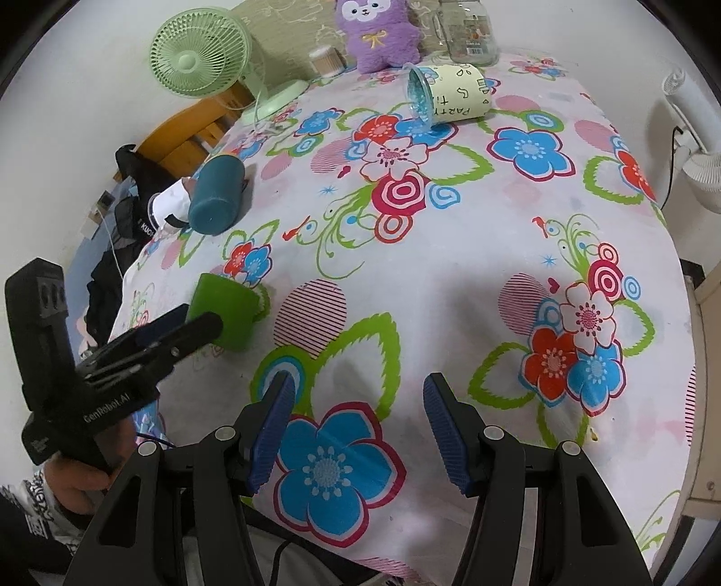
In this image, the depth of the point at <444, 104> is roughly 19.0 centimetres.
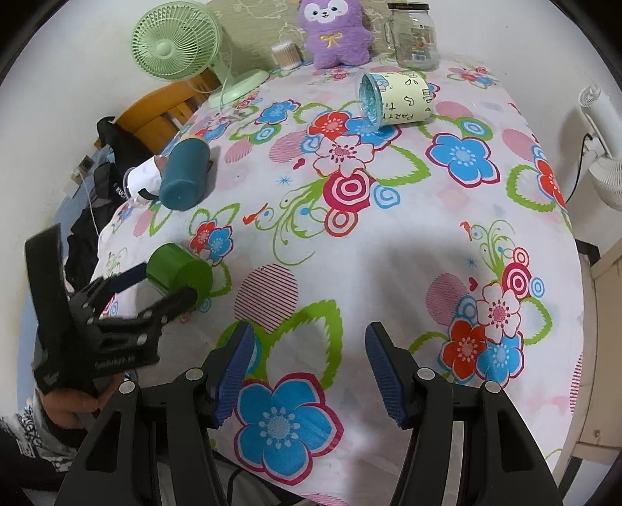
In this image, the depth of the point at <160, 222> is roughly 30.2 centimetres.
